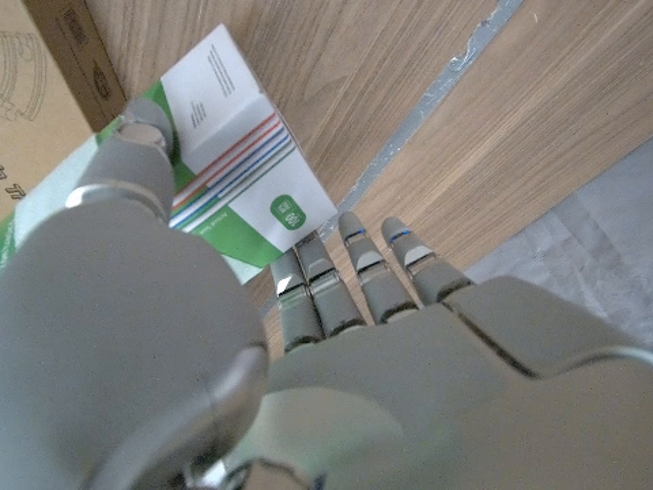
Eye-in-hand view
extra camera distance the spot at (631, 267) compared to the spot at (312, 139) (cm) = 5.4
measured depth of the spot at (506, 109) (cm) = 30.6
the spot at (391, 204) depth (cm) = 37.1
viewer distance to the spot at (566, 219) (cm) = 41.5
dist the spot at (391, 204) to the spot at (393, 72) (cm) = 14.2
depth of the spot at (393, 72) (cm) = 26.1
the spot at (566, 219) distance from the spot at (506, 109) (cm) = 19.8
